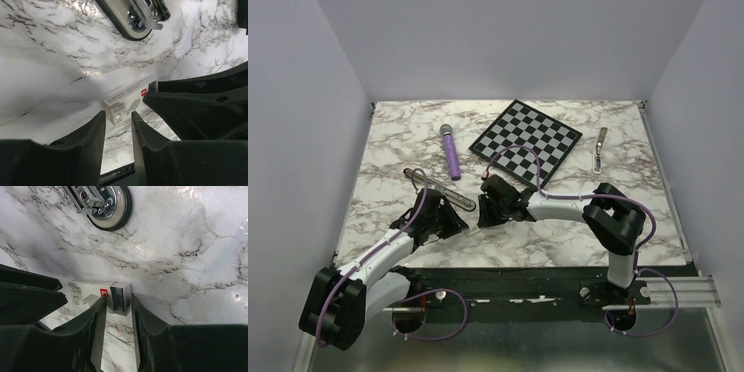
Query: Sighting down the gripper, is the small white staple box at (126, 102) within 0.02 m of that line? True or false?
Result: true
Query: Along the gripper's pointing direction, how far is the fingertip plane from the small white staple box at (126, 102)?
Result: 0.018 m
